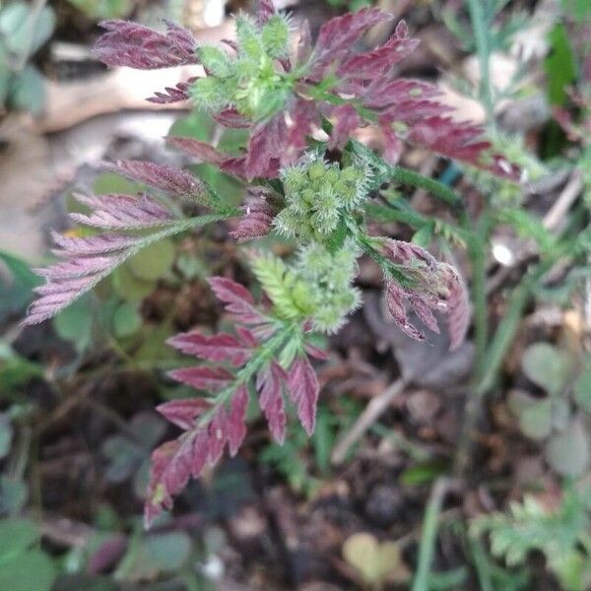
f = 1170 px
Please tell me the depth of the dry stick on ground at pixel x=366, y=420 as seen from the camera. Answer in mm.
approximately 249mm
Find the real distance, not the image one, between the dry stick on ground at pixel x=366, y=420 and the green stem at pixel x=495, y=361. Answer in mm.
approximately 34mm
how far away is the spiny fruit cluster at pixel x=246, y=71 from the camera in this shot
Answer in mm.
approximately 138mm
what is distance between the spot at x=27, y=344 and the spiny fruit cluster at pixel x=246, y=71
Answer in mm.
approximately 129mm
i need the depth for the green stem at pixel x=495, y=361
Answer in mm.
approximately 230mm
